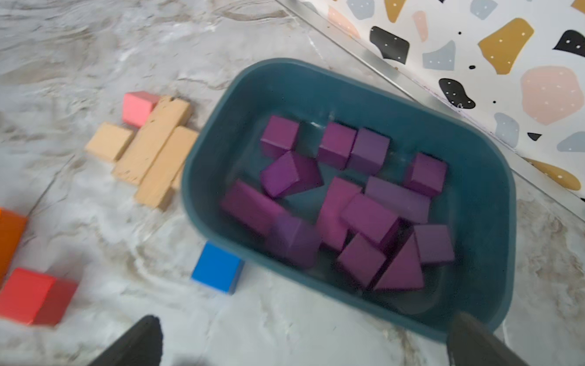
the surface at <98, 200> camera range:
0.273 metres.
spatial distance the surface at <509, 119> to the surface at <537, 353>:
0.215 metres.
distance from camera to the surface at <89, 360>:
0.231 metres.
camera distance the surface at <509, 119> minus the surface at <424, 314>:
0.071 metres.
